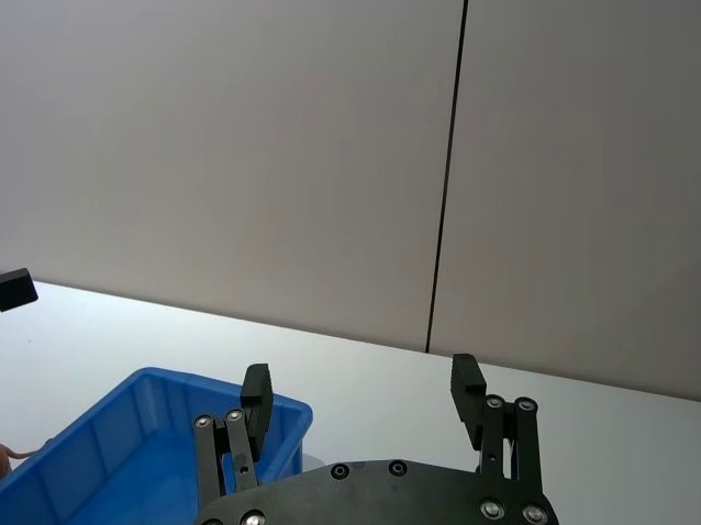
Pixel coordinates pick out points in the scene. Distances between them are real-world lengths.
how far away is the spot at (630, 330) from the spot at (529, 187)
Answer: 7.9 inches
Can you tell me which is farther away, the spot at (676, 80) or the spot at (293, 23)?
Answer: the spot at (293, 23)
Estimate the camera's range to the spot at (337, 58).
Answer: 18.5 inches
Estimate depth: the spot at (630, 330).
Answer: 19.1 inches
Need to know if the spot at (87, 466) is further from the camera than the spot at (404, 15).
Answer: no
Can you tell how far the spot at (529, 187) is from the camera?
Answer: 18.2 inches
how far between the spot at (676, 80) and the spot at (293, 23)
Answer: 14.9 inches
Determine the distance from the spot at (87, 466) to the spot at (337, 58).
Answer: 17.9 inches
